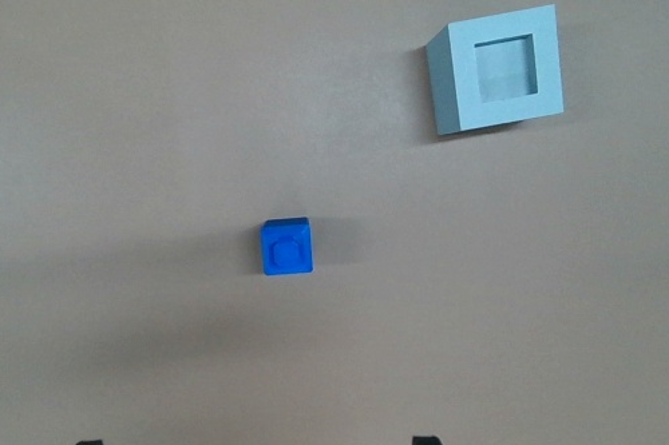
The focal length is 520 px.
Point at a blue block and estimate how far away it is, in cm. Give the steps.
Position in the image: (494, 66)
Edges: (431, 81), (559, 58)
Span in the image = √((559 - 431)² + (81 - 58)²) = 130 px
Real span ≈ 11.1 cm
Distance from the camera = focal length · real span / span in the image = 520 · 11.1 / 130 = 44.4 cm
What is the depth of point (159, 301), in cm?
56.1
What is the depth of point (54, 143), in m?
0.53
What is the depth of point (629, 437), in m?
0.58
